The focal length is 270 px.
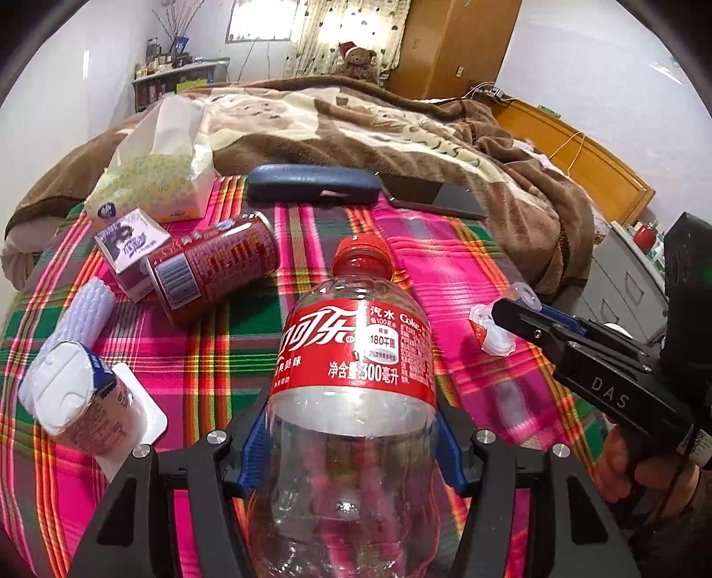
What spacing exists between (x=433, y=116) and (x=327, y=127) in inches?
34.68

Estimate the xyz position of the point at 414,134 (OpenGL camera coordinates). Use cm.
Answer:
(19.1, 54.7, -70.0)

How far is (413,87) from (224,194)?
2029 mm

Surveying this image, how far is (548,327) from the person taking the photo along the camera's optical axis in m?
0.124

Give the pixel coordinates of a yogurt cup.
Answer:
(76,400)

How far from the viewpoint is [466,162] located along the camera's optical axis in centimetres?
62.2

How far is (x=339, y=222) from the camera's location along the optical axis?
0.259m

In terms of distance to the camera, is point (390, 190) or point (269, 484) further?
point (390, 190)

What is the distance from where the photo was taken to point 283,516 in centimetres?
6.1

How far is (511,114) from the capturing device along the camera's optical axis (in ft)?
3.827

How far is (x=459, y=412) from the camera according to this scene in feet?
0.297

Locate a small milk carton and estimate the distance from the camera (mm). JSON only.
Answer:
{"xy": [129, 249], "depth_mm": 143}

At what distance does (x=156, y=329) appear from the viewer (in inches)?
6.01

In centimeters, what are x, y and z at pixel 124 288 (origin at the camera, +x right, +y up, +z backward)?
(-16.0, 1.7, -14.2)

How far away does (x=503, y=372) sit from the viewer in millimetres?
187

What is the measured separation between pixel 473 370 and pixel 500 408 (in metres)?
0.036

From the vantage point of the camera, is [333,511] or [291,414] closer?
[333,511]

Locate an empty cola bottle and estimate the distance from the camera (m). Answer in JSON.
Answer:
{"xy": [356, 378], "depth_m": 0.083}

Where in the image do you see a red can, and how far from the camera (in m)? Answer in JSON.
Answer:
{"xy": [214, 267], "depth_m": 0.144}

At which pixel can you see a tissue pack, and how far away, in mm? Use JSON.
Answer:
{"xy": [156, 187], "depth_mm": 183}

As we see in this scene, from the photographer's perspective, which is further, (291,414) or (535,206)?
(535,206)

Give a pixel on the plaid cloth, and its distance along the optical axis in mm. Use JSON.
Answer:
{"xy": [200, 338], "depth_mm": 158}

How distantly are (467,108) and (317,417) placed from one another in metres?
1.688
